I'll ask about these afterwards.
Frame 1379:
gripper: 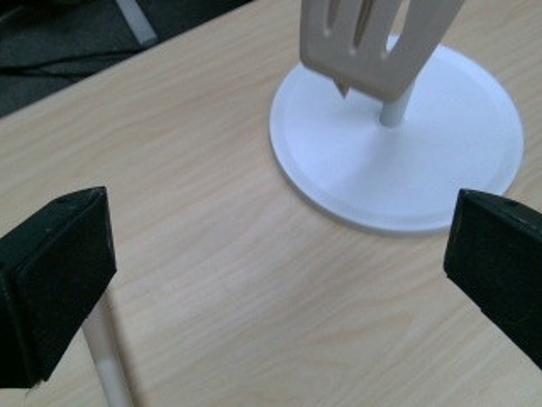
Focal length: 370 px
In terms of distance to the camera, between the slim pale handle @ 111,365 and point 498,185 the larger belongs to point 498,185.
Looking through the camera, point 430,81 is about 34.0 centimeters away.
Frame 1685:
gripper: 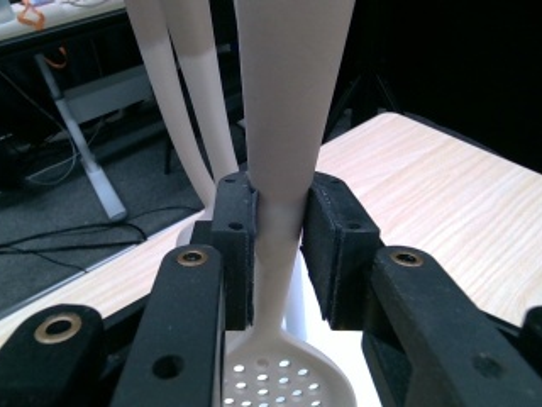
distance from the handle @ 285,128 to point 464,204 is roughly 47.4 centimeters
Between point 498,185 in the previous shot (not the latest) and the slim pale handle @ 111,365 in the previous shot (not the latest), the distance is 31.5 centimeters.
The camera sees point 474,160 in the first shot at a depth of 30.2 centimeters.
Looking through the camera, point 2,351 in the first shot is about 6.0 centimeters away.
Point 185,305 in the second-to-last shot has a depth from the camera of 26.8 centimeters.
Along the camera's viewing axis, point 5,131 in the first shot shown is 35.3 centimeters out.
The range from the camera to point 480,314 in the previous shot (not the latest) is 25.8 centimeters.
